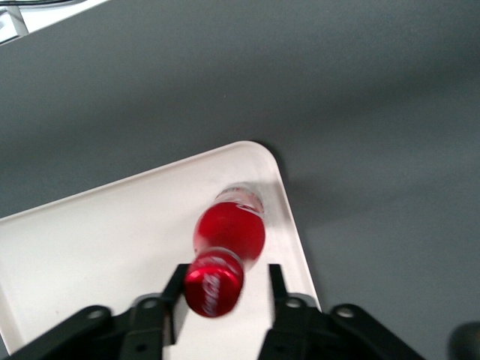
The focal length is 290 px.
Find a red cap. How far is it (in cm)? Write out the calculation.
Position in the image: (214, 277)
Edge pixels: (202, 315), (224, 249)
Span in the image = √((224 - 202)² + (315 - 249)²) = 70 px
Actual span ≈ 2.8 cm
Depth = focal length · actual span / span in the image = 290 · 2.8 / 70 = 11.6 cm
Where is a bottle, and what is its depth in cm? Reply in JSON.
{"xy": [229, 234], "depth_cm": 16.2}
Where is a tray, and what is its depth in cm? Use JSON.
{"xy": [106, 245], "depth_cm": 33.3}
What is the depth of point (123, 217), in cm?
32.7
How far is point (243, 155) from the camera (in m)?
0.307
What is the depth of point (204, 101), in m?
0.305
